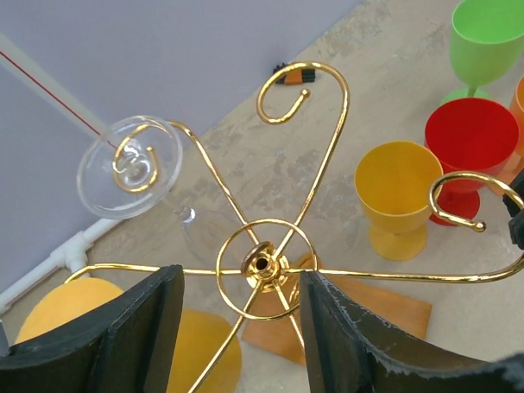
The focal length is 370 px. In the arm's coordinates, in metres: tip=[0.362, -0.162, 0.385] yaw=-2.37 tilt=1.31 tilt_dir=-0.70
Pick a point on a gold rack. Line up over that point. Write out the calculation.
Gold rack: at (265, 269)
Spot straight below the gripper: (343, 349)
Gap right in the image ≈ -0.003 m
Gap up in the image ≈ 0.013 m
Image right, in the arm's axes = (cos(yaw), sin(yaw)) = (cos(-2.37), sin(-2.37)) = (-0.717, -0.697)
Image up, in the arm's axes = (-sin(yaw), cos(yaw)) = (0.697, -0.717)
Move = gap right × image right + gap up × image up = -0.003 × (-0.717, -0.697) + 0.013 × (0.697, -0.717) = (0.011, -0.007) m
Target = tip + move = (0.362, -0.162) + (0.011, -0.007) = (0.373, -0.169) m
Length of the move = √(0.011² + (-0.007)²) = 0.013 m
Lined up already (within 0.02 m)? 0.013 < 0.02, so yes
